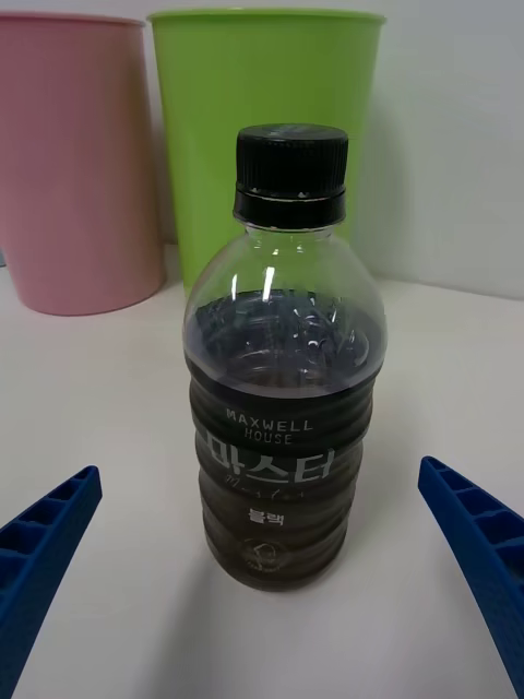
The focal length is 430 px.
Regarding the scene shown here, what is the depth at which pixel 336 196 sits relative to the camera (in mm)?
115

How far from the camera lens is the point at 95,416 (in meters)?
0.283

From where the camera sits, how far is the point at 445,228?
411mm

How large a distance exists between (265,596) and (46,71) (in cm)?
34.6

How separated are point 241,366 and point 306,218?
1.72 inches

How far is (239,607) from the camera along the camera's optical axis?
0.185 meters

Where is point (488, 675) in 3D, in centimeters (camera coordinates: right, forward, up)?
(8.9, 16.5, -12.5)

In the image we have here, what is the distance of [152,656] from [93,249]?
0.303 m

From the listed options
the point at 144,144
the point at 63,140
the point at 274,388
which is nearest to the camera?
the point at 274,388

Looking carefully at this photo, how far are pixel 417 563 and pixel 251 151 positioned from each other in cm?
19.3

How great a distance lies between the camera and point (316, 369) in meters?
0.120

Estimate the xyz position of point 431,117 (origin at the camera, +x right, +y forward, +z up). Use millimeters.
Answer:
(151, 367, 204)

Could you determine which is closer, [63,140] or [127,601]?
[127,601]

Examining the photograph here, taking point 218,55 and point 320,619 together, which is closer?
point 320,619

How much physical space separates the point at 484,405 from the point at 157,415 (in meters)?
0.222

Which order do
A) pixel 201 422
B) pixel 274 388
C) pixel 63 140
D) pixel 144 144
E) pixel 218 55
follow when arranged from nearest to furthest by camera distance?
1. pixel 274 388
2. pixel 201 422
3. pixel 218 55
4. pixel 63 140
5. pixel 144 144

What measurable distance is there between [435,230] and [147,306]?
0.287m

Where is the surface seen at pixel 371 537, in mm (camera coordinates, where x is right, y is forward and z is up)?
(57, 213, -92)

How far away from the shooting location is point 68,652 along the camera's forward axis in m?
0.170

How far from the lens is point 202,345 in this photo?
0.129 meters

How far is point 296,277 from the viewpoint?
0.394 feet

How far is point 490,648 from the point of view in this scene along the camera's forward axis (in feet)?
0.564

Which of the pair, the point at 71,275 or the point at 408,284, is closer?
the point at 71,275
